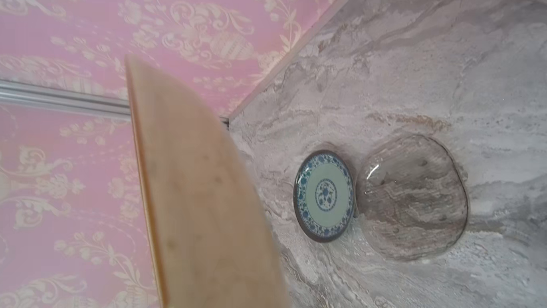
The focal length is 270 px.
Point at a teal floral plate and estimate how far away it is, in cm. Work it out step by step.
Pixel: (323, 195)
Opposite edges: (323, 150), (323, 241)
Apparent size = 241 - 150 = 91 px
Real size ≈ 15.0 cm
Distance from the camera = focal length * real size / apparent size = 270 * 15.0 / 91 = 44.5 cm
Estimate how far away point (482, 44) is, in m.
0.290
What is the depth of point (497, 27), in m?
0.279
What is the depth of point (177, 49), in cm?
57.8
